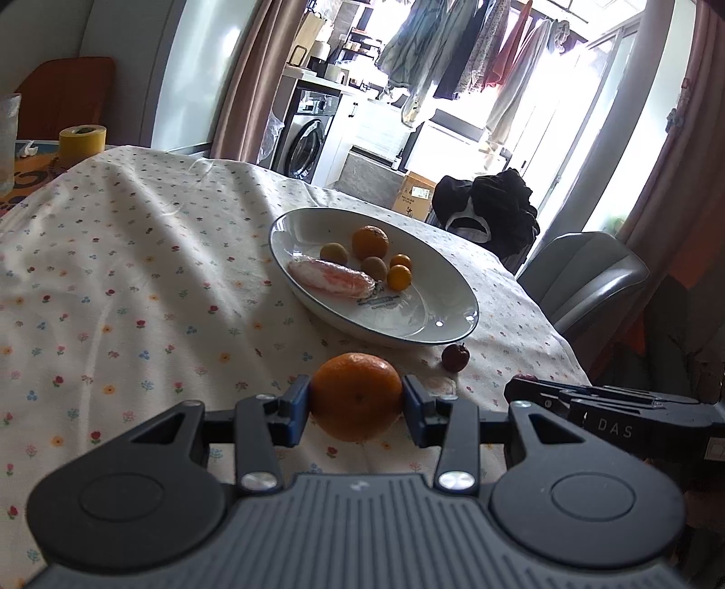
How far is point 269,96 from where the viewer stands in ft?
3.608

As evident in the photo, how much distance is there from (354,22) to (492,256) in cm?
271.8

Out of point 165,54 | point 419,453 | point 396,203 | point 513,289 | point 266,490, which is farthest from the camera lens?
point 396,203

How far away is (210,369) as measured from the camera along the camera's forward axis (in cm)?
19.1

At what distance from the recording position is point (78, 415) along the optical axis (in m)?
0.128

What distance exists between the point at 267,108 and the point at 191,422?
1.355 meters

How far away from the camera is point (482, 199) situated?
117.6 cm

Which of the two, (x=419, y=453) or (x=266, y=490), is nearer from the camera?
(x=266, y=490)

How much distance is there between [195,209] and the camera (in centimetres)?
33.6

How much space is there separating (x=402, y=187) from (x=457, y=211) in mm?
1301

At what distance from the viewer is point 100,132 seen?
0.333m

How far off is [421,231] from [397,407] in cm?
44.3

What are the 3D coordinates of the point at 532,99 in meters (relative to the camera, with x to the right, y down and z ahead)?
(1.113, -1.280, 1.632)

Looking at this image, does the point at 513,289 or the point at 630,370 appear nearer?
the point at 513,289

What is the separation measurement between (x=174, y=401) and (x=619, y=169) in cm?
146.5

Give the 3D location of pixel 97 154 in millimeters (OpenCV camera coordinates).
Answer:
(-368, -210, 336)

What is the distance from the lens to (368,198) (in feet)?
9.126

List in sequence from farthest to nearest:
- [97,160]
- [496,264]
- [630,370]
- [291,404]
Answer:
1. [630,370]
2. [496,264]
3. [97,160]
4. [291,404]

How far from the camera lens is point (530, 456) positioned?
0.204ft

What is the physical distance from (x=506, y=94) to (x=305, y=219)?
1965mm

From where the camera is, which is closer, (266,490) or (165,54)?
(266,490)

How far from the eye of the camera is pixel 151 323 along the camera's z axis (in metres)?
0.198

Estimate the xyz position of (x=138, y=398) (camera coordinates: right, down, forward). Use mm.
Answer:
(-122, 54, 155)
